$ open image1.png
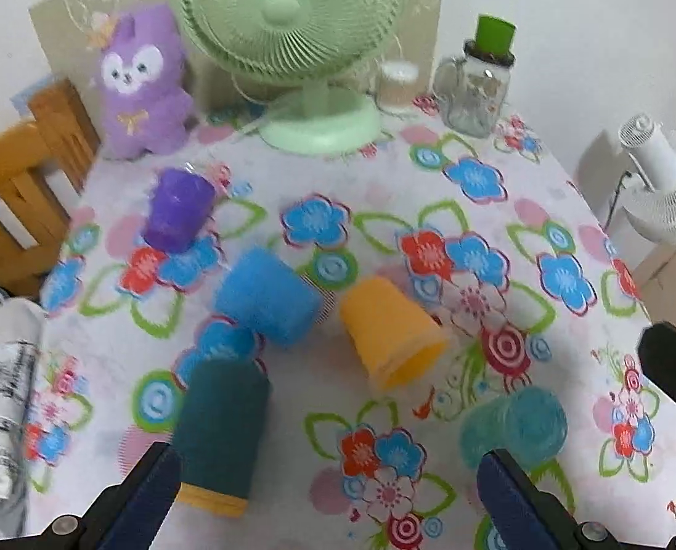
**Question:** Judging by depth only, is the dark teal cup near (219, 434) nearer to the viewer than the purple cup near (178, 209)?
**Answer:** Yes.

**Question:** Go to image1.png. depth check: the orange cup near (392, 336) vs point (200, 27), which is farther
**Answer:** Point (200, 27).

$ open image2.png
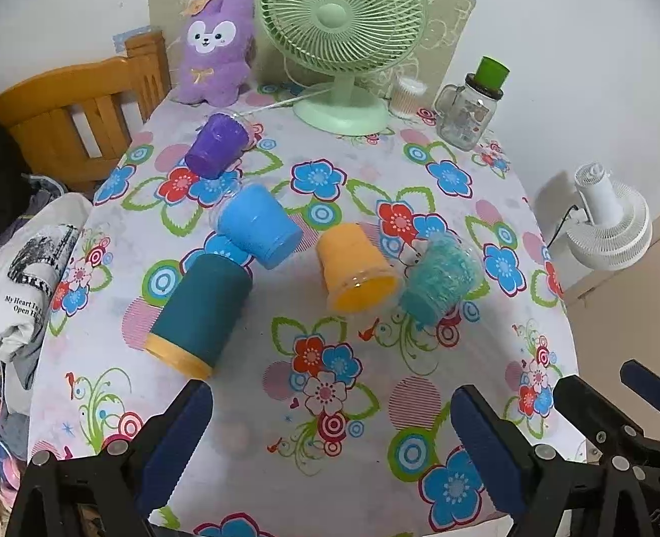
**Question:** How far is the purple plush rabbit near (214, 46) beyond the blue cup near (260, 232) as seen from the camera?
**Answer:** 3.7 inches.

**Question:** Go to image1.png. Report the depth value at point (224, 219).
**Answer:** 16.2 inches.

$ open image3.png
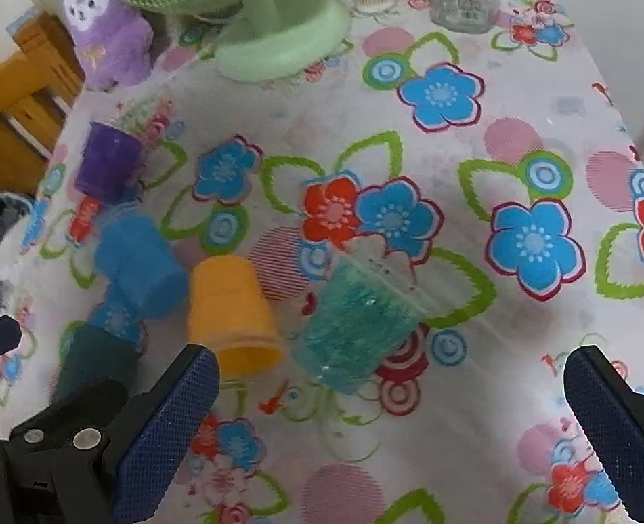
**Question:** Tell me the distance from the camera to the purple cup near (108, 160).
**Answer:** 15.4 inches.

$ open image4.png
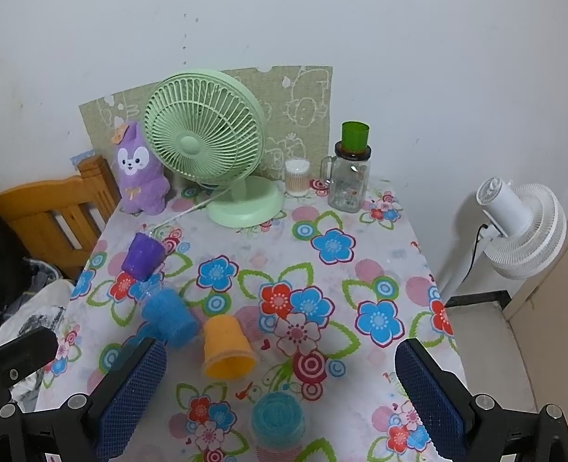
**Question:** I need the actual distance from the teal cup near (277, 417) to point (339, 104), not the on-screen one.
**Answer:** 23.5 inches.

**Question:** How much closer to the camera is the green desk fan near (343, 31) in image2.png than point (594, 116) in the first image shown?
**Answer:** 14.1 inches.

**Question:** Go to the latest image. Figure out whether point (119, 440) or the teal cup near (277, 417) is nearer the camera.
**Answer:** Point (119, 440).

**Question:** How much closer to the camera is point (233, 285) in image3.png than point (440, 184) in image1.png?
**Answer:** 6.6 inches.

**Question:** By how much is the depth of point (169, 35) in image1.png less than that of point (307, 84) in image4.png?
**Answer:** 6.1 inches.

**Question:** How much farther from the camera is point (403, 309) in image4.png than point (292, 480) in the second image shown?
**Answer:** 7.7 inches.

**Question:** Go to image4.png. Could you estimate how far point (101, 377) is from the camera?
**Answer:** 13.5 inches.

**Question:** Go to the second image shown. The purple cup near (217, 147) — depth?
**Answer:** 14.2 inches.

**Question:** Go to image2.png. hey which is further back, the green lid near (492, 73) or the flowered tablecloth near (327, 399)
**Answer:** The green lid.

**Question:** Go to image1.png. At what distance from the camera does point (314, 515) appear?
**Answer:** 9.5 inches.

